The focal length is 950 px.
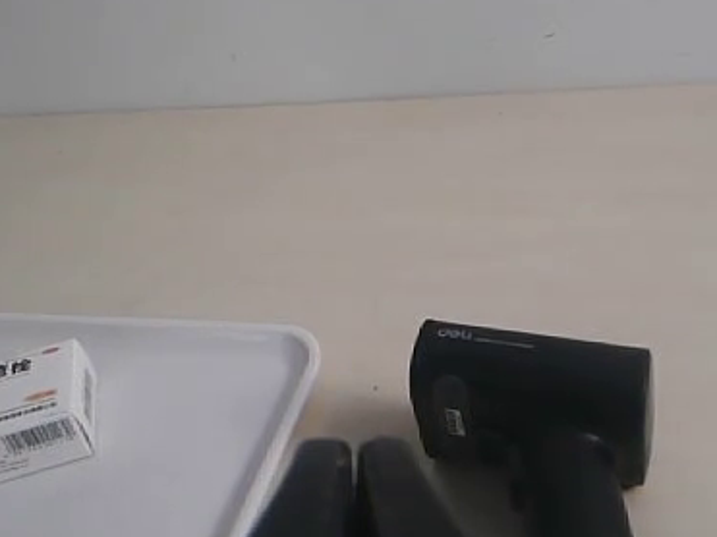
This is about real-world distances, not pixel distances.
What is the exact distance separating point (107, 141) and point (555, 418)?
1.539 feet

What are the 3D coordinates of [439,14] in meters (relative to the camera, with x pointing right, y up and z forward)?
(0.054, 0.170, 0.633)

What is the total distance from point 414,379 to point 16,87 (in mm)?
521

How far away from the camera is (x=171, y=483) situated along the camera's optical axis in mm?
433

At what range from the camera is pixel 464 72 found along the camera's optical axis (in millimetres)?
659

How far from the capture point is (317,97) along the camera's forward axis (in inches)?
27.63

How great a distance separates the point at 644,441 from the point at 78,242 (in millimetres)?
391

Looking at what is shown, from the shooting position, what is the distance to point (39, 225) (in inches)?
25.24

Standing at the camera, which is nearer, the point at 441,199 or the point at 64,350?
the point at 64,350

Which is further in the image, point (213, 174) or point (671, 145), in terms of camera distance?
point (213, 174)

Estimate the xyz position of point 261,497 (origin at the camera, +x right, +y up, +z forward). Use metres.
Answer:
(-0.042, -0.099, 0.414)

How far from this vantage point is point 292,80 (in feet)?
2.285

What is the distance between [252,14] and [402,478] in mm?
603

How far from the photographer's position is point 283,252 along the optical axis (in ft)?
1.846

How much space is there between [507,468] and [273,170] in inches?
12.47

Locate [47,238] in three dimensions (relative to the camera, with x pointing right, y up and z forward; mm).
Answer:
(-204, 20, 624)

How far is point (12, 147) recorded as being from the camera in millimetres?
744

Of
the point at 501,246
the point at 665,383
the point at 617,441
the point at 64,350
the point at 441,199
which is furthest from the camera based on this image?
the point at 441,199

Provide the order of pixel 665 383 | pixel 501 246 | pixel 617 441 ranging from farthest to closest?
pixel 501 246 > pixel 665 383 > pixel 617 441

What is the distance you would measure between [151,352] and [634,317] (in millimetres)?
249

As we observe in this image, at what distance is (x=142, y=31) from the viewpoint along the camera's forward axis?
27.53 inches

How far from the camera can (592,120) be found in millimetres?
615

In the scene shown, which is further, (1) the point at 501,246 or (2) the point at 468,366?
(1) the point at 501,246
